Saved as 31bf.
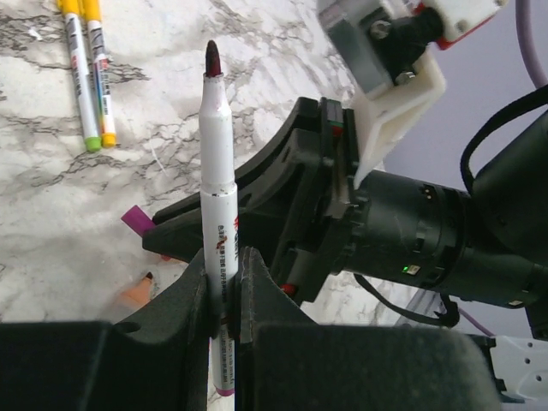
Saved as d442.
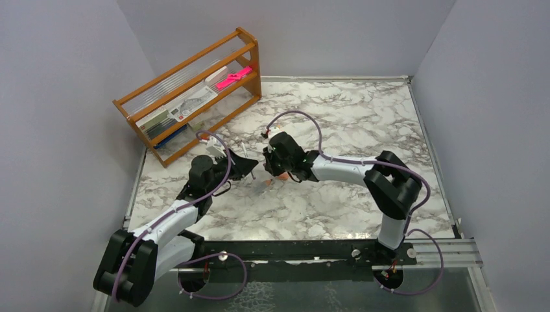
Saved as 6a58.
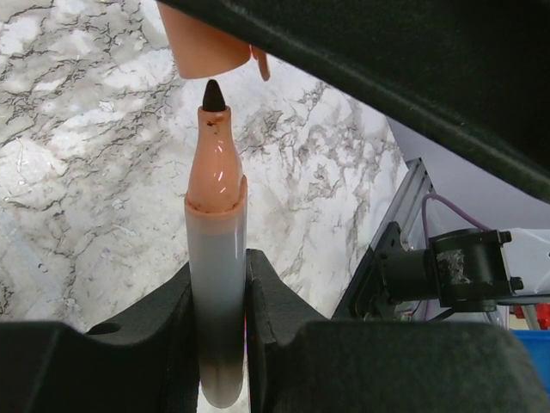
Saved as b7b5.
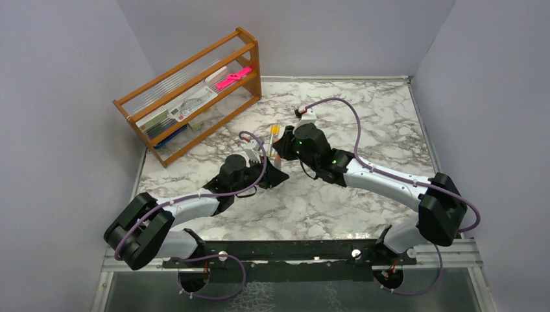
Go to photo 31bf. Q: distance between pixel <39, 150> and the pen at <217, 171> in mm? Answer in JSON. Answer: {"result_mm": 190}
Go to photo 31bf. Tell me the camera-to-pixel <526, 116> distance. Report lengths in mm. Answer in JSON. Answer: {"result_mm": 650}
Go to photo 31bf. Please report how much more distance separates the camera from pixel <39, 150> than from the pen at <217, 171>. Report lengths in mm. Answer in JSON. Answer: {"result_mm": 132}
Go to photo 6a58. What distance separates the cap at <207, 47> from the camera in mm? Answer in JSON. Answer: {"result_mm": 65}
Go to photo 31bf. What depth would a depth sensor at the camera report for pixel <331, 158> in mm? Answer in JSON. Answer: {"result_mm": 152}
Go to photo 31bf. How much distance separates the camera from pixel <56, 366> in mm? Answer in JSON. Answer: {"result_mm": 30}
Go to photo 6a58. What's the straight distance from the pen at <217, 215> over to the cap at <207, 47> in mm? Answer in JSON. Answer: {"result_mm": 34}
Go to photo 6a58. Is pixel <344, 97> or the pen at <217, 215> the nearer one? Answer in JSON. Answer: {"result": "pen at <217, 215>"}
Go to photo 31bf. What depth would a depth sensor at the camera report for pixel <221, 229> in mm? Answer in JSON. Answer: {"result_mm": 100}
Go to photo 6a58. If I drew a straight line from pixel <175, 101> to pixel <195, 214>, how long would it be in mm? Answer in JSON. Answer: {"result_mm": 236}
